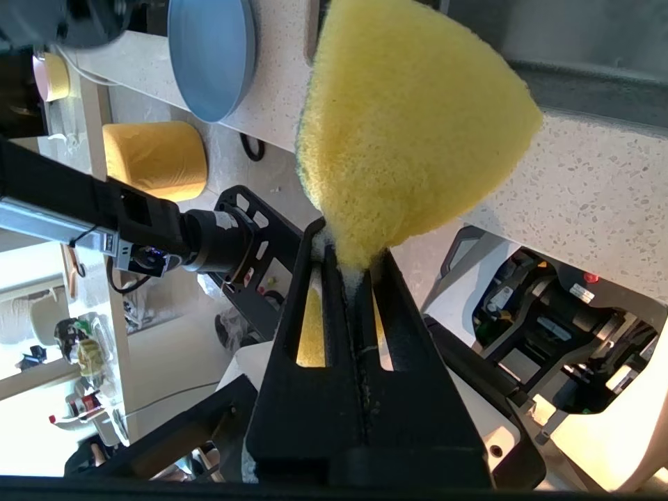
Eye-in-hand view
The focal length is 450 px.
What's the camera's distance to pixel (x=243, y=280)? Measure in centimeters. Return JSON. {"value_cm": 62.4}
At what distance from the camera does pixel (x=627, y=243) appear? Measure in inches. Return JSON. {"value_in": 11.9}
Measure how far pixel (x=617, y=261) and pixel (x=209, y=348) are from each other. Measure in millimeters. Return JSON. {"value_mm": 1889}
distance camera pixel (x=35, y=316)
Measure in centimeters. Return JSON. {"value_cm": 314.4}
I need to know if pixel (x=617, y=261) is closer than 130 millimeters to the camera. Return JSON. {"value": false}
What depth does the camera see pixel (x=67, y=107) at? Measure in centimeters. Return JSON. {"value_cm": 113.9}
